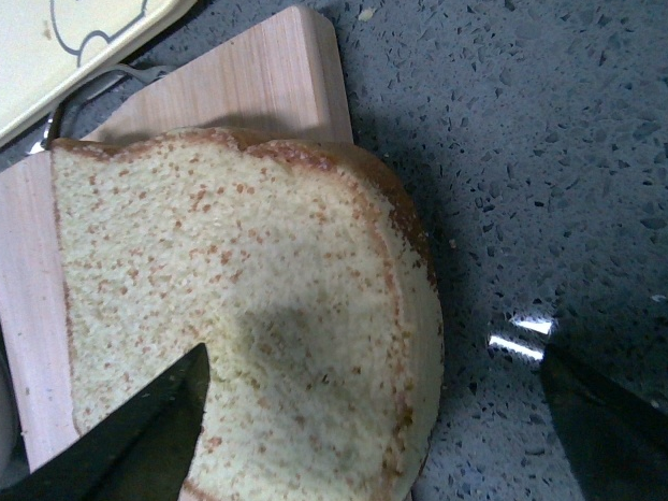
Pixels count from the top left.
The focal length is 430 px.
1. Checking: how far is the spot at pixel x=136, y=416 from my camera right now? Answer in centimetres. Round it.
Roughly 7 cm.
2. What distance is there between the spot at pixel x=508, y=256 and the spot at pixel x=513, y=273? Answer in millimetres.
4 mm
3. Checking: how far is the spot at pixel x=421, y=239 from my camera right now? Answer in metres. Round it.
Around 0.09 m.
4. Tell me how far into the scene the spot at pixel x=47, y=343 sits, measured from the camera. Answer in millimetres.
The depth is 211 mm.
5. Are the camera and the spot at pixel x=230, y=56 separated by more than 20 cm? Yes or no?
No
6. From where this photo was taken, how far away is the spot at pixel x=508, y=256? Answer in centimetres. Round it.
11 cm.
